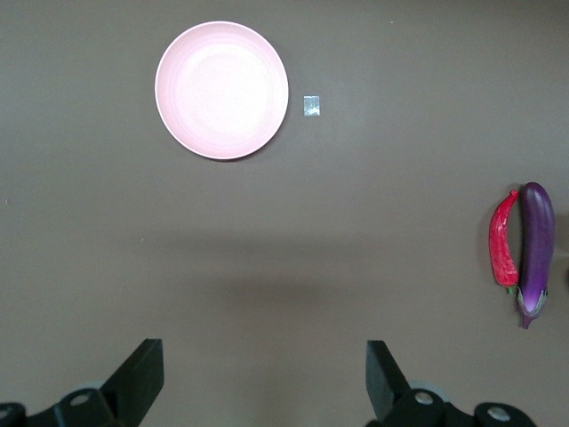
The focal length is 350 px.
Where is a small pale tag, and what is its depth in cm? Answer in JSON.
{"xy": [312, 106], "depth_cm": 53.9}
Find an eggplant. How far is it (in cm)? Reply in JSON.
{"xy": [536, 251], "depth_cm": 55.4}
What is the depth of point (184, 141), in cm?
52.5
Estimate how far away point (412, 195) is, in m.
0.563
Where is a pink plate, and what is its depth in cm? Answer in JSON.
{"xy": [222, 90], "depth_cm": 52.9}
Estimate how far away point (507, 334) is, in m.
0.602
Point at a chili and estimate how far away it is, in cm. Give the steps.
Location: (503, 251)
Edges: (504, 200), (504, 286)
Size in pixels = 286 − 200 = 86 px
Physical size ≈ 14.5 cm
Depth = focal length × physical size ÷ size in pixels = 350 × 14.5 ÷ 86 = 59.0 cm
